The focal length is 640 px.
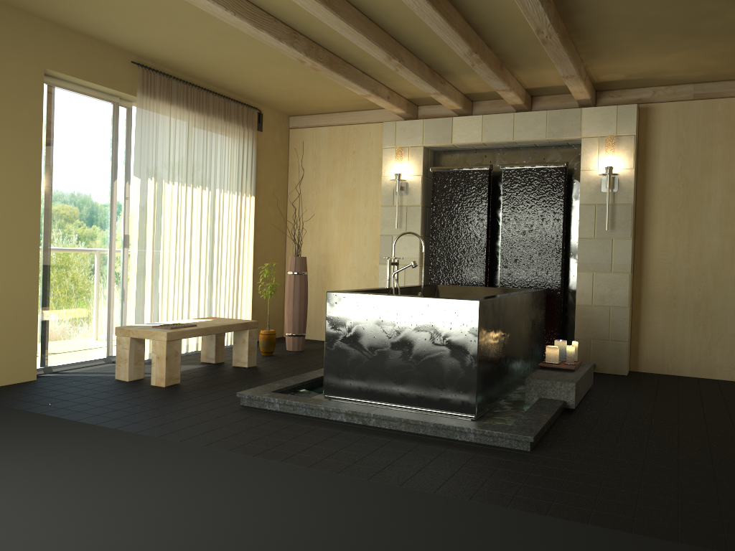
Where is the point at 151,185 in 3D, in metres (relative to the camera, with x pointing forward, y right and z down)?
(5.64, -1.91, -0.71)

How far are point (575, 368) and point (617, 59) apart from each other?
99.8 inches

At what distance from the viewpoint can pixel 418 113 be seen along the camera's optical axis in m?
6.91

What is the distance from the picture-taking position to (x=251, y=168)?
6948 mm

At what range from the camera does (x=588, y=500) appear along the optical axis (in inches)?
105

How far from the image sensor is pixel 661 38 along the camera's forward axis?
15.3 feet

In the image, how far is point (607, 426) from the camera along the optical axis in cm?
389

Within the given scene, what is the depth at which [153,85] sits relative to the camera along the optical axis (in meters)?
5.64

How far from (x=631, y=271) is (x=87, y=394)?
4.57m

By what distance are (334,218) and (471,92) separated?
6.96 ft

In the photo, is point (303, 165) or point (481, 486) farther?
point (303, 165)

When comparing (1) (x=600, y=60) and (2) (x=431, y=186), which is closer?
(1) (x=600, y=60)

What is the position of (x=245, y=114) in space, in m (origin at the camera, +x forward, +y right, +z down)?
(6.80, -1.31, -1.62)

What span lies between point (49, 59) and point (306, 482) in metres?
3.80

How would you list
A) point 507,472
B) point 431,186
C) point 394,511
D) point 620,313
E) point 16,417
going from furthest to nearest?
point 431,186
point 620,313
point 16,417
point 507,472
point 394,511

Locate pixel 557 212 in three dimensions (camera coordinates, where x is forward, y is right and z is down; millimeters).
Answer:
(5977, 1783, -506)

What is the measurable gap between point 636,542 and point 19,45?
4831 millimetres

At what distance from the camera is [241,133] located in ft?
22.2

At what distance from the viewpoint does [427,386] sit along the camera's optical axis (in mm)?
3982

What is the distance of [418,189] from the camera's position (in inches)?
259

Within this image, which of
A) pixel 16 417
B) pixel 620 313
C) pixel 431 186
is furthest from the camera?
pixel 431 186

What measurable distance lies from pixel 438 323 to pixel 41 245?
3159mm

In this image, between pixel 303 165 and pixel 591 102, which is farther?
pixel 303 165
